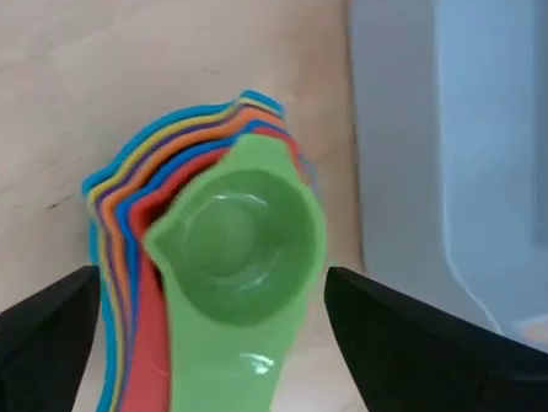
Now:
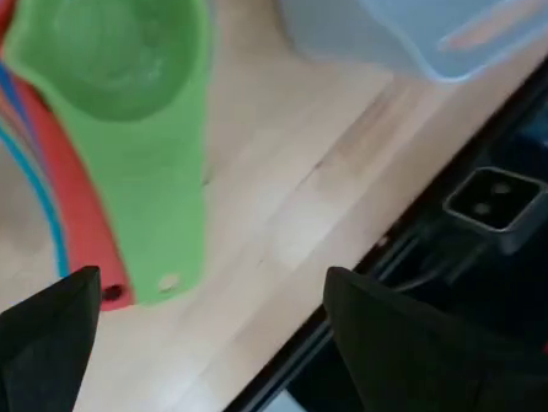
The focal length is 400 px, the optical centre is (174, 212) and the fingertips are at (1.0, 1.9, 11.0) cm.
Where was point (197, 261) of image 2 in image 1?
out of view
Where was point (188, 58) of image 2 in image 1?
[294, 283]
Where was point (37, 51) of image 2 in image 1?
[171, 241]
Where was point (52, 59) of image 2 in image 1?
[179, 250]
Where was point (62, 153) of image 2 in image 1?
[154, 331]
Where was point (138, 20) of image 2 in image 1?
[260, 234]
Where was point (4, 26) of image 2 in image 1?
[154, 215]
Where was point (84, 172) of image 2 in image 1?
[167, 357]
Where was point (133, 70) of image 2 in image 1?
[238, 274]
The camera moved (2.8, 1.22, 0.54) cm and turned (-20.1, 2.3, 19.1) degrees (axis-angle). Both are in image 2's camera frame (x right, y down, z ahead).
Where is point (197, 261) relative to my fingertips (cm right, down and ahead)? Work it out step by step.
Same point in image 1: out of view, so can't triangulate
Estimated depth ≈ 16.1 cm
Right of the camera = (x − centre x) × depth ÷ focal length = (197 − 174) × 16.1 ÷ 400 = 0.9 cm
Down from the camera = (y − centre y) × depth ÷ focal length = (261 − 212) × 16.1 ÷ 400 = 2.0 cm
Offset = (right, down, depth) − fingertips = (0.9, 2.0, 16.1) − (1.0, 1.9, 11.0) = (-0.1, 0.1, 5.1) cm
Is that point where the fingertips would close? no
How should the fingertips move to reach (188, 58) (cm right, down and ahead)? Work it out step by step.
Same point in image 1: (294, 283)
Lens distortion: small
Corrected for the turn = (294, 283) rotated by (20.1, -2.3, -19.1) degrees = (272, 103)
Disparity in x = 272 − 188 = 84 px
Pixels from centre = 272 − 174 = 98 px
Depth = (focal length × move right − pixels from centre × move ahead) ÷ disparity = (400 × 2.8 − 98 × 0.54) ÷ 84 = (1120 − 52.92) ÷ 84 = 1067.08 ÷ 84 = 12.7 cm
Right of the camera = (x − centre x) × depth ÷ focal length = (188 − 174) × 12.7 ÷ 400 = 0.4 cm
Down from the camera = (y − centre y) × depth ÷ focal length = (58 − 212) × 12.7 ÷ 400 = -4.9 cm
Offset = (right, down, depth) − fingertips = (0.4, -4.9, 12.7) − (1.0, 1.9, 11.0) = (-0.6, -6.8, 1.7) cm
Is that point where the fingertips would close? no
